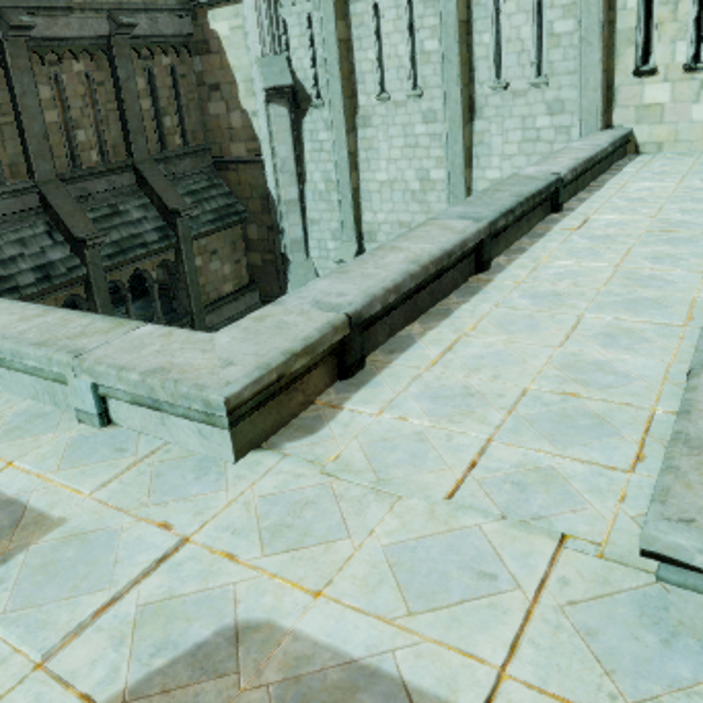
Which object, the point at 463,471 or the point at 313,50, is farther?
the point at 313,50

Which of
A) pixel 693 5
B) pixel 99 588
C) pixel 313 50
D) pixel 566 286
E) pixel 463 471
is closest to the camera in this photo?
pixel 99 588

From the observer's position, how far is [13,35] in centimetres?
1425

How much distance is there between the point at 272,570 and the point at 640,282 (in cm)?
534

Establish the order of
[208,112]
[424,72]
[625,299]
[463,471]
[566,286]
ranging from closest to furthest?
[463,471] → [625,299] → [566,286] → [424,72] → [208,112]

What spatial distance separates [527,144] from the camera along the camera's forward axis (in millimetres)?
15971

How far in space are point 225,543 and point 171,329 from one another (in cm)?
217

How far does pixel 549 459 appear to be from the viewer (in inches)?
171

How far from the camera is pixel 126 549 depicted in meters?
3.79

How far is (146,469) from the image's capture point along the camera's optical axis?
4.58m

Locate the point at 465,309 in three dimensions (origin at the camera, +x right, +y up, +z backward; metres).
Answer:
(1.15, 0.46, -6.89)

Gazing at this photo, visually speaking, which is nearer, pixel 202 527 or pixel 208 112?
pixel 202 527

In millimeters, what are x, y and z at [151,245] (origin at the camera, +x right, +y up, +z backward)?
(-5600, 2968, -17689)

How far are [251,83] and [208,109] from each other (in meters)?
2.05

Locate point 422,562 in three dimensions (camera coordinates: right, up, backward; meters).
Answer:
(0.35, -1.06, -3.55)

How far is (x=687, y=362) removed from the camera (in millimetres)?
5377

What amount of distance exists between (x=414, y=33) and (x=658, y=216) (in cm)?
982

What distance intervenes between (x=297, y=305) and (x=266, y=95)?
47.0 feet

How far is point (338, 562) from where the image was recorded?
11.8ft

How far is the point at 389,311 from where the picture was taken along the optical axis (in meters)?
6.11

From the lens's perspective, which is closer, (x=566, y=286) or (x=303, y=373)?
(x=303, y=373)

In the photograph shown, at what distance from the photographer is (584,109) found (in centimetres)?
1458

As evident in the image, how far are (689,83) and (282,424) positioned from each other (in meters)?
13.3
